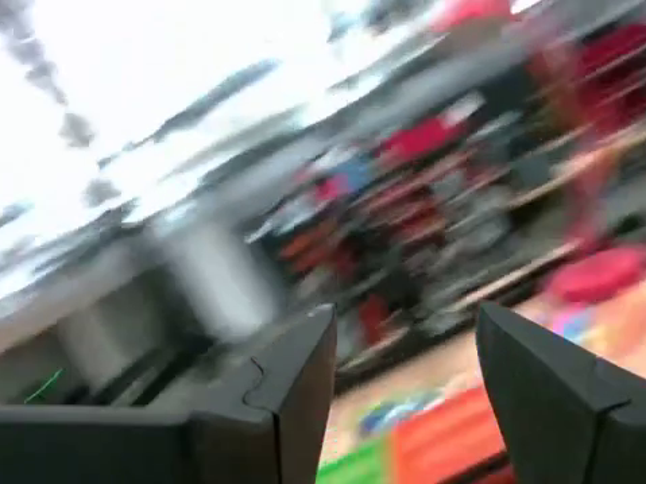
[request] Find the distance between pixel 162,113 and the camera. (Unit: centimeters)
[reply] around 332.5 cm
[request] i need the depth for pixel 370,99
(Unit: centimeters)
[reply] around 334.6 cm
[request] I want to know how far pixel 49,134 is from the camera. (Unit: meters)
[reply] around 3.269 m
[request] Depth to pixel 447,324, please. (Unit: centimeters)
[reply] around 72.9 cm
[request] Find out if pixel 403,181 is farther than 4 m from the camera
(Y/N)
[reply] N
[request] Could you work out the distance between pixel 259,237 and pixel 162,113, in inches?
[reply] around 45.1 in
